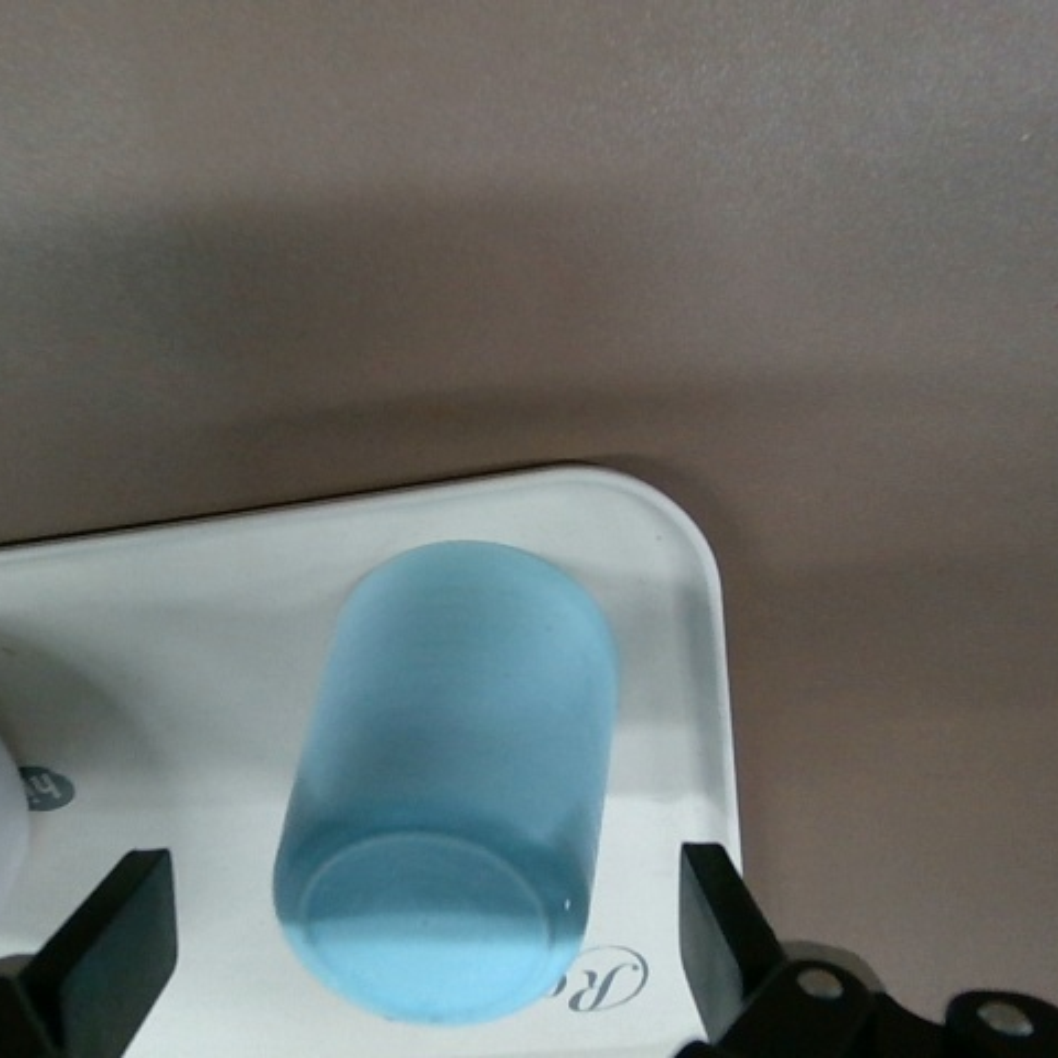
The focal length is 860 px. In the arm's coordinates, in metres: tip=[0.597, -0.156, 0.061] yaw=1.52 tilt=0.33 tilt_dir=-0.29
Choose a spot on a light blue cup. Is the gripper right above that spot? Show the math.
Light blue cup: at (437, 854)
Spot straight below the gripper: (431, 861)
Offset right in the image ≈ 0.005 m
Offset up in the image ≈ 0.022 m
Image right, in the arm's axes = (cos(yaw), sin(yaw)) = (cos(1.52), sin(1.52)) = (0.051, 0.999)
Image up, in the arm's axes = (-sin(yaw), cos(yaw)) = (-0.999, 0.051)
Move = offset right × image right + offset up × image up = 0.005 × (0.051, 0.999) + 0.022 × (-0.999, 0.051) = (-0.022, 0.006) m
Target = tip + move = (0.597, -0.156) + (-0.022, 0.006) = (0.575, -0.150) m
Distance to move = √((-0.022)² + 0.006²) = 0.023 m
Lined up (within 0.02 m)? 0.023 ≥ 0.02, so no
